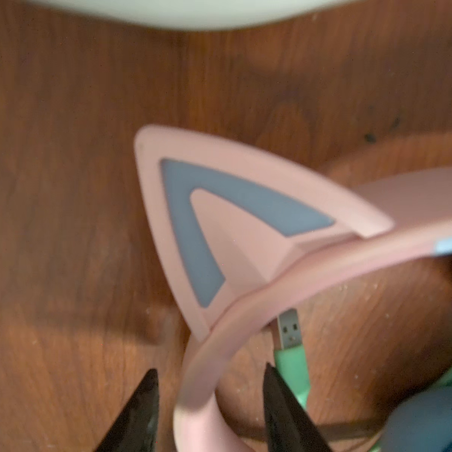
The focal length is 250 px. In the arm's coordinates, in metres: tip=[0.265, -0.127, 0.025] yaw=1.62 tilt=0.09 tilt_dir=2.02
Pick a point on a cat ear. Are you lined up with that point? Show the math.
Cat ear: at (243, 211)
Going straight down, the gripper lands at: (208, 342)
Offset right in the picture ≈ 0.007 m
Offset up in the picture ≈ 0.065 m
Picture right, in the arm's axes = (cos(yaw), sin(yaw)) = (cos(1.62), sin(1.62)) = (-0.049, 0.999)
Picture up, in the arm's axes = (-sin(yaw), cos(yaw)) = (-0.999, -0.049)
Move = offset right · picture right + offset up · picture up = 0.007 · (-0.049, 0.999) + 0.065 · (-0.999, -0.049) = (-0.065, 0.004) m
Target = tip + move = (0.265, -0.127) + (-0.065, 0.004) = (0.200, -0.123) m
Length of the move = √((-0.065)² + 0.004²) = 0.065 m
Lined up (within 0.02 m)? 0.065 ≥ 0.02, so no
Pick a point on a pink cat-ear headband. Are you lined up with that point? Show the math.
Pink cat-ear headband: at (263, 234)
Going straight down, the gripper lands at: (208, 342)
Offset right in the picture ≈ 0.012 m
Offset up in the picture ≈ 0.060 m
Picture right, in the arm's axes = (cos(yaw), sin(yaw)) = (cos(1.62), sin(1.62)) = (-0.049, 0.999)
Picture up, in the arm's axes = (-sin(yaw), cos(yaw)) = (-0.999, -0.049)
Move = offset right · picture right + offset up · picture up = 0.012 · (-0.049, 0.999) + 0.060 · (-0.999, -0.049) = (-0.061, 0.009) m
Target = tip + move = (0.265, -0.127) + (-0.061, 0.009) = (0.204, -0.118) m
Length of the move = √((-0.061)² + 0.009²) = 0.062 m
Lined up (within 0.02 m)? 0.062 ≥ 0.02, so no
